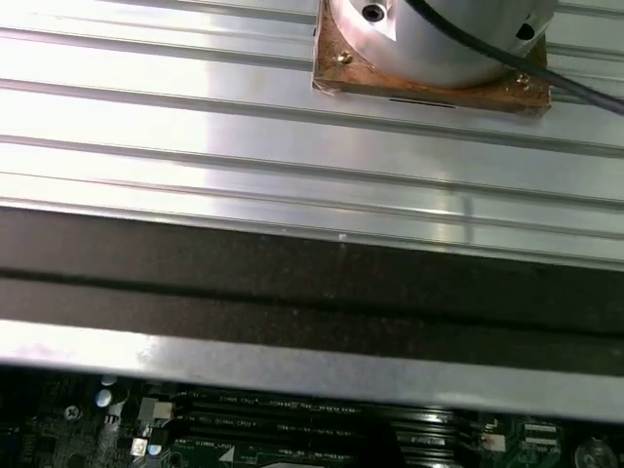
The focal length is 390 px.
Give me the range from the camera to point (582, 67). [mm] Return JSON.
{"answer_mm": 245}

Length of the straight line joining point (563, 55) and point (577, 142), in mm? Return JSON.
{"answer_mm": 62}

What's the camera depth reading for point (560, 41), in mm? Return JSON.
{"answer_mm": 248}

